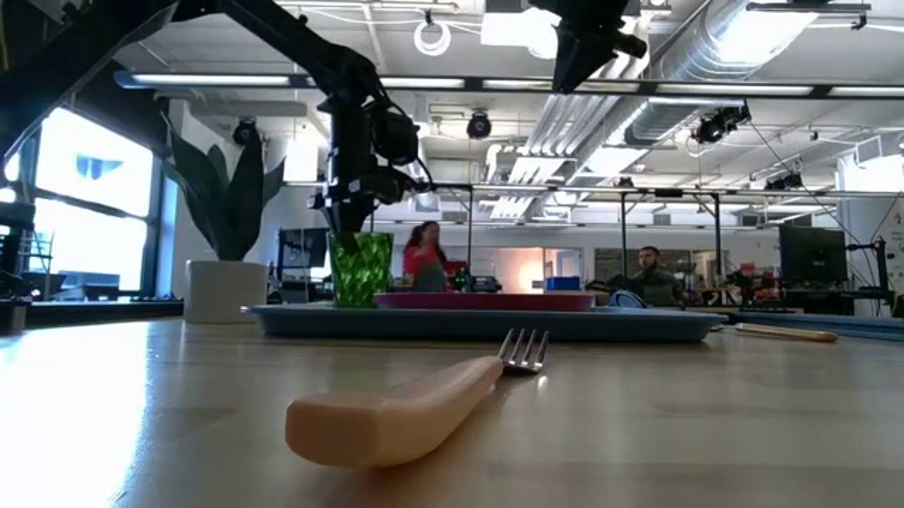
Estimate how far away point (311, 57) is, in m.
0.608
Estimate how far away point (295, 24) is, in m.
0.589
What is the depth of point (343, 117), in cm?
63.6
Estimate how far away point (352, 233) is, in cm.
64.1
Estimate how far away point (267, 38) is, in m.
0.594
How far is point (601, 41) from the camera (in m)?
0.588
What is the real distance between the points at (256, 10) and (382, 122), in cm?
20.7
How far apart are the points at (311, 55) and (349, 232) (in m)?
0.236
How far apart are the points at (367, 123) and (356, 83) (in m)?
0.054
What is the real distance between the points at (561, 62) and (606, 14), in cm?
7.3
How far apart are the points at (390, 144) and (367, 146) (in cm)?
4.4
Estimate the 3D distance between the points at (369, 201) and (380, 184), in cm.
6.1
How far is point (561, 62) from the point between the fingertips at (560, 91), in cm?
3.8
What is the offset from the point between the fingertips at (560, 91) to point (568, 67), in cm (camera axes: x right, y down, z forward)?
0.2, -1.8, -3.6
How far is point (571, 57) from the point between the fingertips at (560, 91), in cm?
5.1
